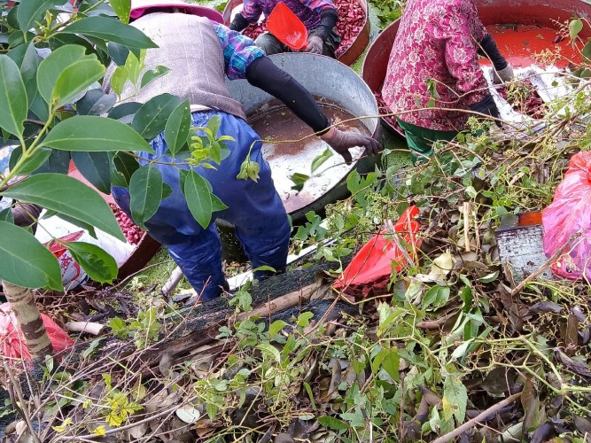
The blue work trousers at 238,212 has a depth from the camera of 2.536 m.
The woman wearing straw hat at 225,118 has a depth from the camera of 2.367 m.
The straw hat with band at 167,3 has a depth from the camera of 2.511 m.
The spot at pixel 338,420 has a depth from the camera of 1.522 m.
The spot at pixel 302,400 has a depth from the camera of 1.612 m.
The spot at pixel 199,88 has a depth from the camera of 2.355 m.
